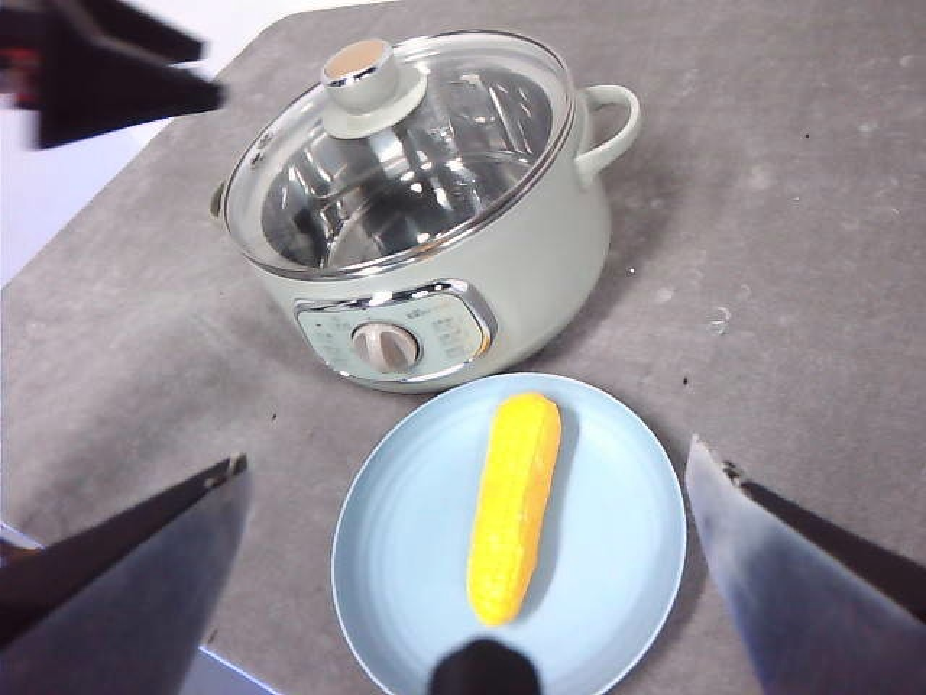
The gripper won't move. Which way, right or left in this image, does the plate at (608, 535) have to travel to get in line with it? -> Left.
As pictured, are the gripper fingers to the right or the left of the steamer? -> Left.
jaws left of the corn? (yes/no) -> Yes.
Direction in the image for moving the corn to the steamer? Answer up or down. -> Up.
